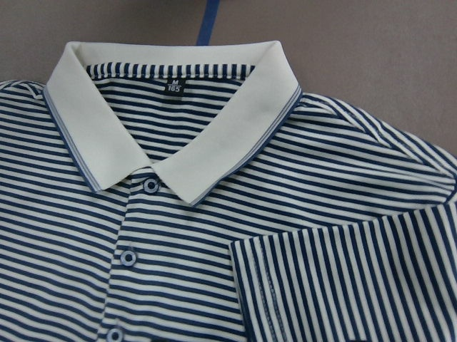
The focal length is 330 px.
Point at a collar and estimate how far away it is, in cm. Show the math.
Pixel: (107, 154)
Endpoints: (56, 124), (281, 123)
Size in pixels = √((281 − 56)² + (124 − 123)²) = 225 px
Actual size ≈ 16.3 cm
Depth = focal length × actual size / size in pixels = 330 × 16.3 / 225 = 23.9 cm
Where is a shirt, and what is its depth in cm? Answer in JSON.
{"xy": [191, 199], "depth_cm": 21.5}
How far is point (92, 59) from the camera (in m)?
0.250
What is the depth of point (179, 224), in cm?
22.2
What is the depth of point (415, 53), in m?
0.235
